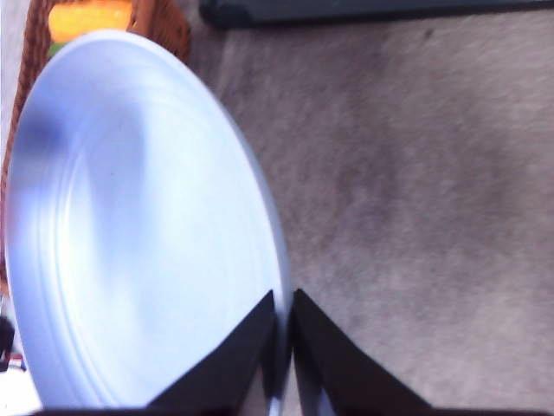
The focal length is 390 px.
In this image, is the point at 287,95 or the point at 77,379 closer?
the point at 77,379

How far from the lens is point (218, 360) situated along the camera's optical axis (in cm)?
8.0

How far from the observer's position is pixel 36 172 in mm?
214

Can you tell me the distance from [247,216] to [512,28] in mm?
147

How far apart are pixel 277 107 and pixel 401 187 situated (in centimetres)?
10.0

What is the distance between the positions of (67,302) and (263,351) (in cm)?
18.1

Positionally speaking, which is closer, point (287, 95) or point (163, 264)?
point (163, 264)

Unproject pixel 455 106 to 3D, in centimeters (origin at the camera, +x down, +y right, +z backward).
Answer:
(-4.8, 8.1, -18.7)

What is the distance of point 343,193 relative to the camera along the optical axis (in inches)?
8.61

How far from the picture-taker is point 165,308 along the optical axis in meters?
0.18

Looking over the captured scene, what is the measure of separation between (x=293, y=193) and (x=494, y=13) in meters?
0.14

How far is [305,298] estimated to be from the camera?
11.6cm

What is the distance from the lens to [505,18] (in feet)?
0.58

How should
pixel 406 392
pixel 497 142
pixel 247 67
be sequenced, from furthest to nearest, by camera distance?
pixel 247 67 → pixel 497 142 → pixel 406 392

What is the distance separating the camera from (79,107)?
0.18m

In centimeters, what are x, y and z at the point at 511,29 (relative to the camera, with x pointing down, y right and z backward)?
(-7.9, 10.1, -17.5)

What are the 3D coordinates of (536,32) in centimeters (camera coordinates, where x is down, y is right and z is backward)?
(-7.5, 10.9, -16.9)

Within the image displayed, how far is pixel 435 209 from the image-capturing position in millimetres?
188

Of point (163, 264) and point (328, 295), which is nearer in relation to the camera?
point (163, 264)

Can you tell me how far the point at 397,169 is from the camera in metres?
0.20

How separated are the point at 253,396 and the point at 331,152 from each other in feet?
0.56

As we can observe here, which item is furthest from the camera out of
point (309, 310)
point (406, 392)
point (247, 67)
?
point (247, 67)

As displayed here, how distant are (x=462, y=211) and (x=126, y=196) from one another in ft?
0.52
